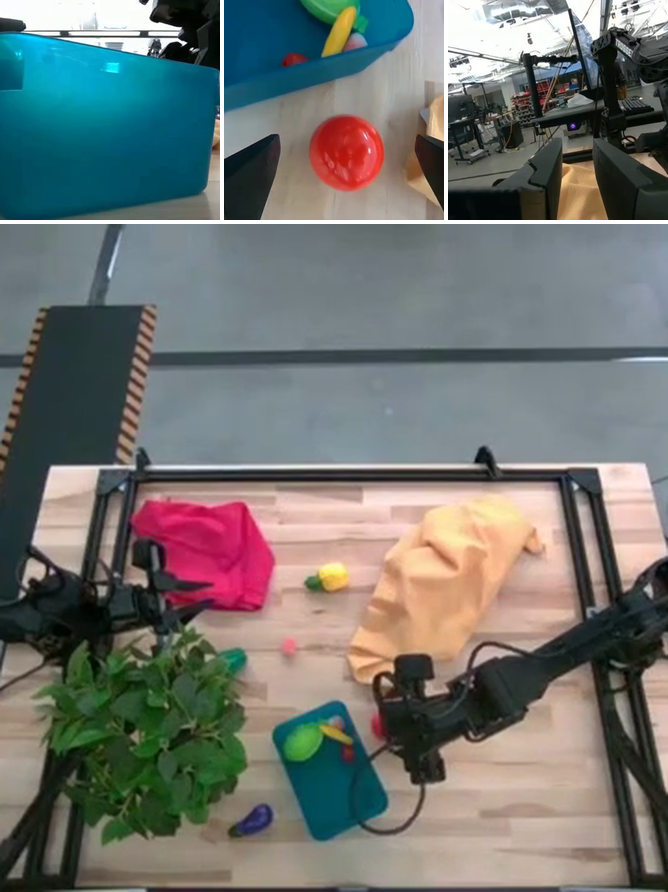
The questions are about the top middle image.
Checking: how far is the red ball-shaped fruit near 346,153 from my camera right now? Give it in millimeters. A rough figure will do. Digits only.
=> 133
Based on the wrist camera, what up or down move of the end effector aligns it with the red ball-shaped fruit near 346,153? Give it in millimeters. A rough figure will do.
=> 19 down
